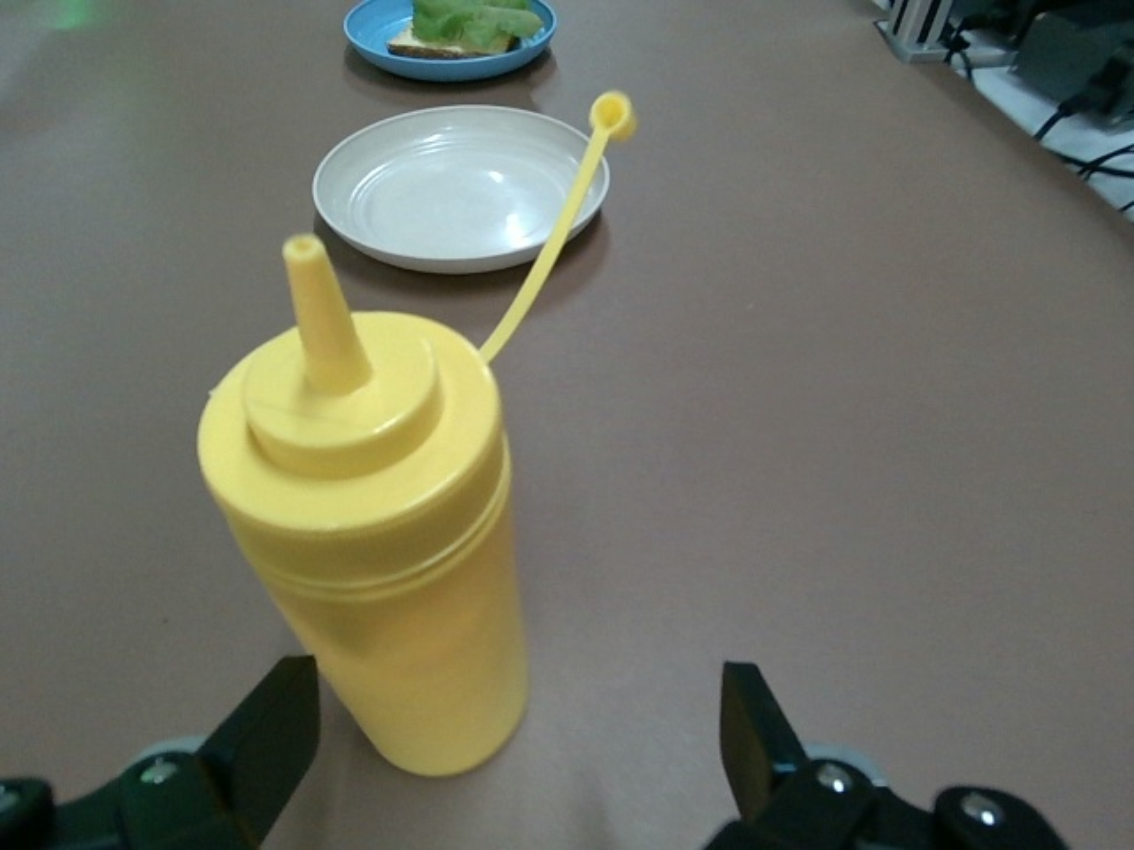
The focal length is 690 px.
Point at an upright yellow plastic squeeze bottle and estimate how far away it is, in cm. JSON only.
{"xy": [374, 567], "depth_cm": 13.1}
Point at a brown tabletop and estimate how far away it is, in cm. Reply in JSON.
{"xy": [833, 408], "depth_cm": 36.2}
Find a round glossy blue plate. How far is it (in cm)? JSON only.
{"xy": [410, 68], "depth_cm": 58.8}
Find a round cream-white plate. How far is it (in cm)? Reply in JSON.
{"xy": [458, 186], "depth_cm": 48.7}
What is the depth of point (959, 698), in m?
0.264
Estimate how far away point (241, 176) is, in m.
0.502
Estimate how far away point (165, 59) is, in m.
0.632
